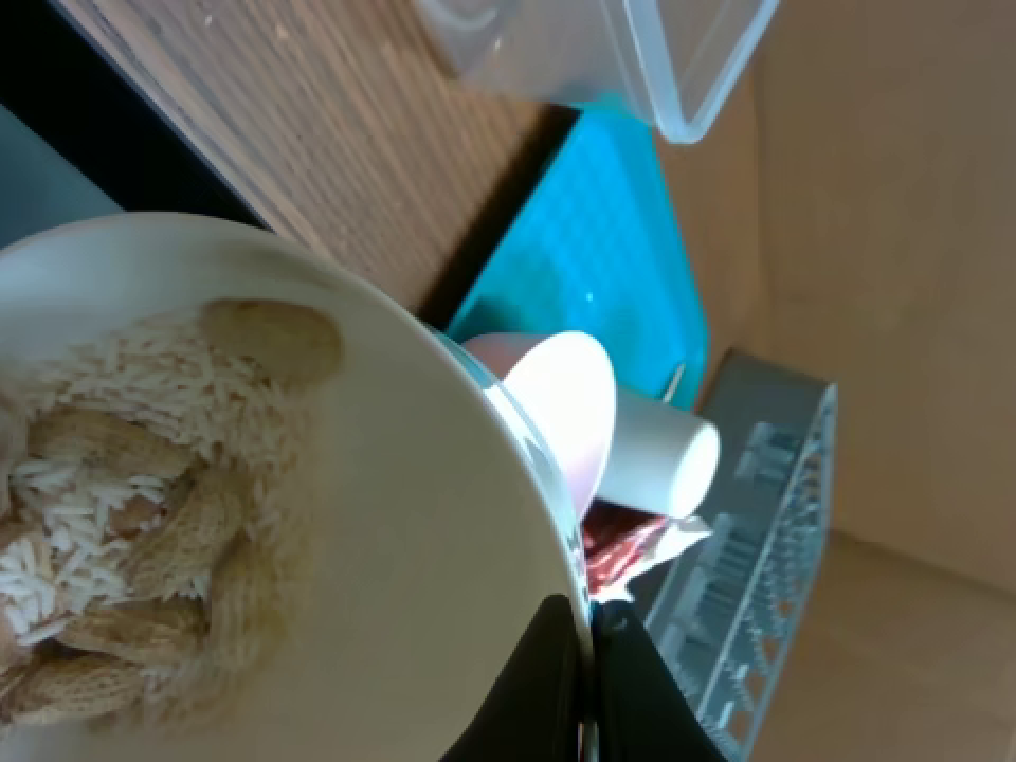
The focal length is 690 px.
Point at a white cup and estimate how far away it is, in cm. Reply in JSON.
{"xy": [665, 443], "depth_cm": 37.2}
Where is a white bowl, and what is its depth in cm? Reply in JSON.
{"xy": [449, 538], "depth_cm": 11.8}
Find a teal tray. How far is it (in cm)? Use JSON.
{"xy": [587, 274], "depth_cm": 38.9}
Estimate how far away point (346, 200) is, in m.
0.24
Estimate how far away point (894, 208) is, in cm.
58.4
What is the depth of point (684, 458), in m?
0.37
